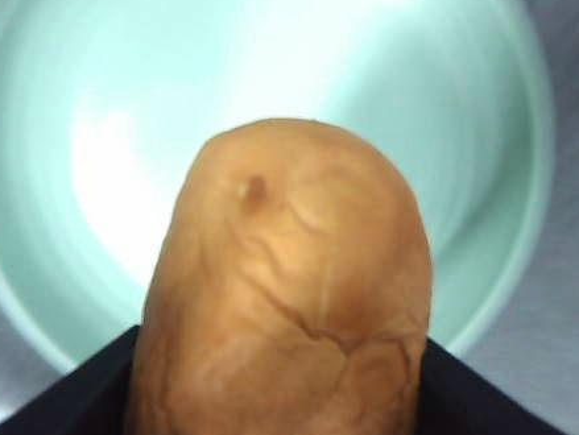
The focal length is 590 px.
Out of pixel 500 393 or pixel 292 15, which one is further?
pixel 292 15

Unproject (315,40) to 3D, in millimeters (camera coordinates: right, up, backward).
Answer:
(10, 67, -223)

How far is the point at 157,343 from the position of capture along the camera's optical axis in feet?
0.329

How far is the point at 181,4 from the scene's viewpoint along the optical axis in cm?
21.7

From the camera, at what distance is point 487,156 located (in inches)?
8.81

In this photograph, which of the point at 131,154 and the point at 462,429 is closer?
the point at 462,429

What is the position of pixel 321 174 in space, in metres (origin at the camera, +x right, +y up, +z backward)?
(0.005, 0.007, -0.102)

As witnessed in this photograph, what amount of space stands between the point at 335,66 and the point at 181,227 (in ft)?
0.447

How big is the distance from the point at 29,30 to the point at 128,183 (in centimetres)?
6.3

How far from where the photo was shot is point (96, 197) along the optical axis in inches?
8.73

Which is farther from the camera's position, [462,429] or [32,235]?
[32,235]

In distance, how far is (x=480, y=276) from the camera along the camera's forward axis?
0.220 metres

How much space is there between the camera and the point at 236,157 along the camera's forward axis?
0.107 meters

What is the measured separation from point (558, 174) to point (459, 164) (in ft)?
0.150

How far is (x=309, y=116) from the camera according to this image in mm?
226

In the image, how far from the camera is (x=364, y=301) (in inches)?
3.76

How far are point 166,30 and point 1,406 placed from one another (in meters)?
0.158

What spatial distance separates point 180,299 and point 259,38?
14.7cm

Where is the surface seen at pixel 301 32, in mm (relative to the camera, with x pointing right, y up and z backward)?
(4, 70, -222)

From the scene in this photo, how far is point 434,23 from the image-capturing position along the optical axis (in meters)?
0.219

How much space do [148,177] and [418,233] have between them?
140mm
